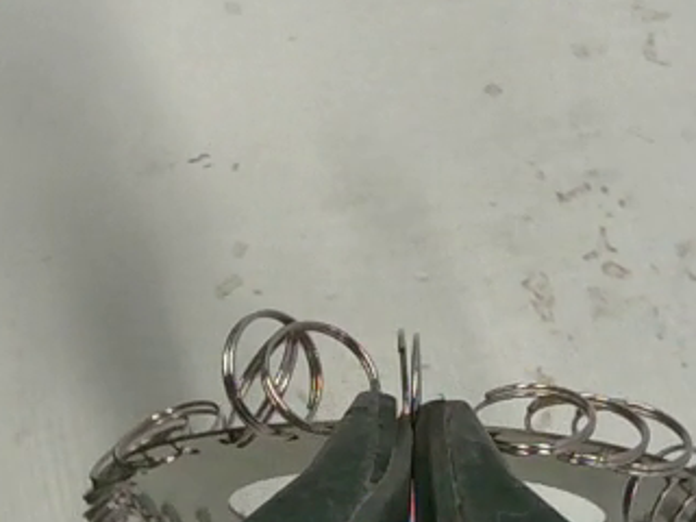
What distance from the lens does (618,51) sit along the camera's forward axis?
42.4 centimetres

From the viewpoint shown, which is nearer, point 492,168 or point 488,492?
point 488,492

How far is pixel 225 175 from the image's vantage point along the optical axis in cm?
40.4

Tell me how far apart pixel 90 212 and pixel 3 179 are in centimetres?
4.2

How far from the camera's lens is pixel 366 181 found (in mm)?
399

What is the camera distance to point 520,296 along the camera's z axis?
37.0cm

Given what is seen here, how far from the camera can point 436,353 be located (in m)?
0.36

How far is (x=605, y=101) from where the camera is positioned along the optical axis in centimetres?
41.2

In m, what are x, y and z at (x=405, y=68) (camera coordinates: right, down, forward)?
(0.027, -0.086, 0.425)

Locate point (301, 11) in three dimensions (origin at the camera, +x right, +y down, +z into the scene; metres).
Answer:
(-0.020, -0.114, 0.443)

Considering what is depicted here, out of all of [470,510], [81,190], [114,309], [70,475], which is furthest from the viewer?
[81,190]

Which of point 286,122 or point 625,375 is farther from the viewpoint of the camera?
point 286,122

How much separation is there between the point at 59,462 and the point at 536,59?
261 mm

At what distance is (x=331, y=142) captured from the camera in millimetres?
409

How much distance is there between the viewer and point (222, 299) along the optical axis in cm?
37.8

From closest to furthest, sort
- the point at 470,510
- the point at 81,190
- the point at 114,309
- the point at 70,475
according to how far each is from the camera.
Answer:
the point at 470,510, the point at 70,475, the point at 114,309, the point at 81,190

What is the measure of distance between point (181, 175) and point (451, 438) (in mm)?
305

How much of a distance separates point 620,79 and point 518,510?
35.7 centimetres

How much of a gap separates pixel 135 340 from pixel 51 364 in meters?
0.03

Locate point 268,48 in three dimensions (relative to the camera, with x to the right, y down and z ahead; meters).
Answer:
(-0.035, -0.095, 0.434)

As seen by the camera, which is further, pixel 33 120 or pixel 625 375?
pixel 33 120

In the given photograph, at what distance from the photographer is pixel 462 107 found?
1.359ft

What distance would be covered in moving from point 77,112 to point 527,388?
0.23 meters
